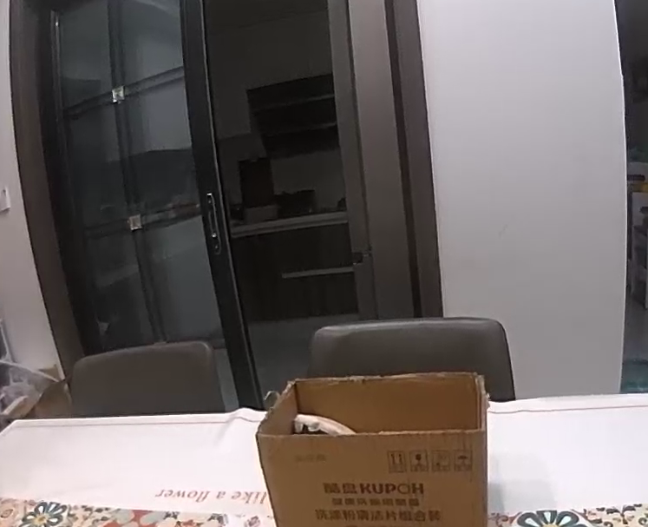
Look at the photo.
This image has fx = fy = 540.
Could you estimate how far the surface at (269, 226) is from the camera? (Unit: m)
3.867 m.
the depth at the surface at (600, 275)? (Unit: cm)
152.4 cm.
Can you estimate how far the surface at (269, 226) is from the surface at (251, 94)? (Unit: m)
1.023 m.
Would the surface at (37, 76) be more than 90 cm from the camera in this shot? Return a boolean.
True
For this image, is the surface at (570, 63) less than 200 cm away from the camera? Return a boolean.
True
